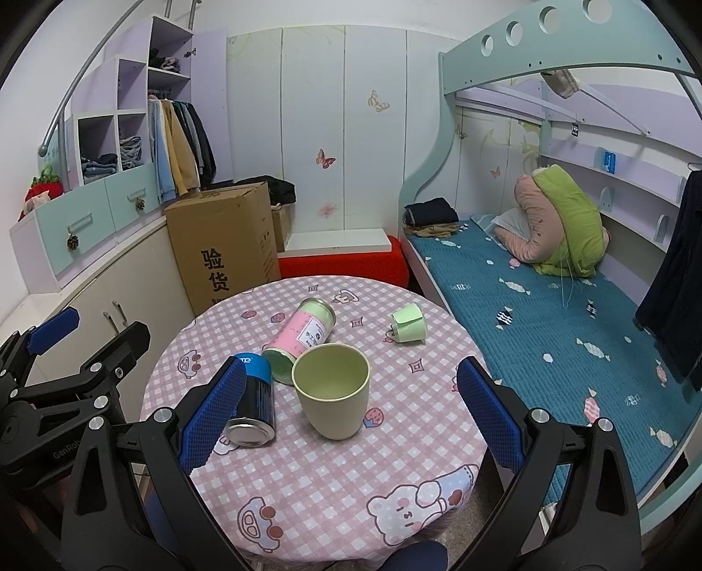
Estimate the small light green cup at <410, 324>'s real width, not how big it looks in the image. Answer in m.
Approx. 0.052 metres
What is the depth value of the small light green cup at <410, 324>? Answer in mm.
Approx. 416 millimetres
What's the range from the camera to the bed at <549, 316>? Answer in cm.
Approx. 89.4 centimetres
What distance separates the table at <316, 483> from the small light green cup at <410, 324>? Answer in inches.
Approx. 10.7 inches
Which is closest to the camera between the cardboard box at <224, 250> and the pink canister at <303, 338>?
The pink canister
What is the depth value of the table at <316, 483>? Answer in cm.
Approx. 24.1 centimetres
